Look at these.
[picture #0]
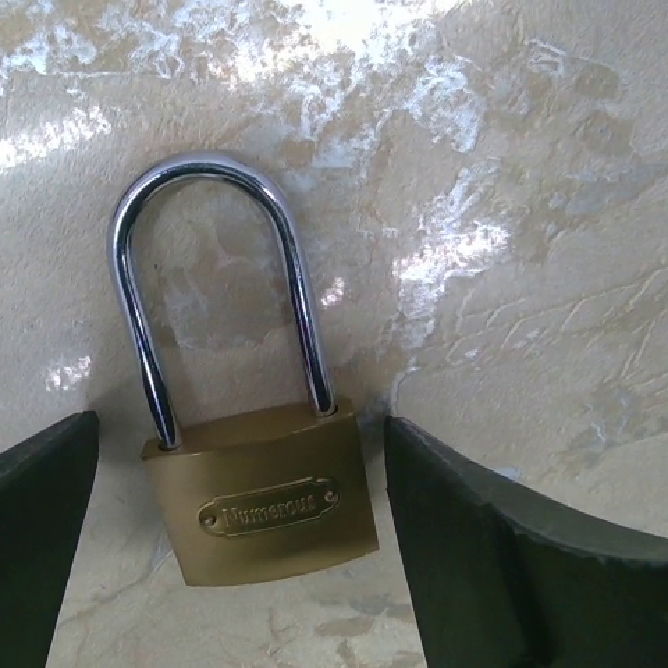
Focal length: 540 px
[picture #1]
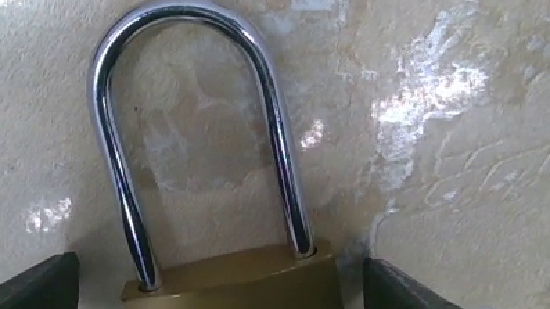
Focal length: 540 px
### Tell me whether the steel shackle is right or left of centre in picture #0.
left

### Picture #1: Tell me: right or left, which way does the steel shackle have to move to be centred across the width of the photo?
right

